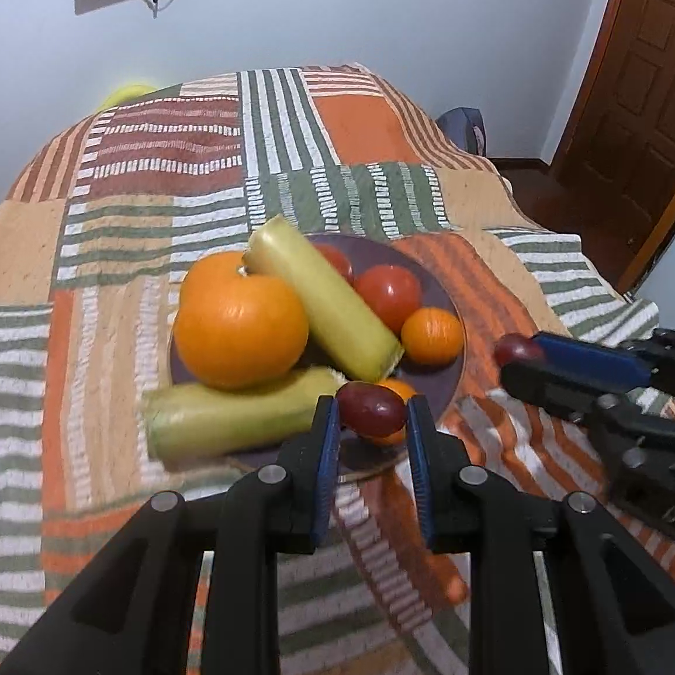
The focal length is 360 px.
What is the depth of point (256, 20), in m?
0.799
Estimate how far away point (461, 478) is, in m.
0.077
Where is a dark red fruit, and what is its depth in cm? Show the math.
Pixel: (371, 408)
Edge pixels: (366, 438), (375, 384)
Span in pixels = √((375 - 366)² + (438 - 384)²) = 55 px
True span ≈ 1.9 cm
Depth = focal length × true span / span in pixels = 360 × 1.9 / 55 = 12.4 cm
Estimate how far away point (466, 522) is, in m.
0.068
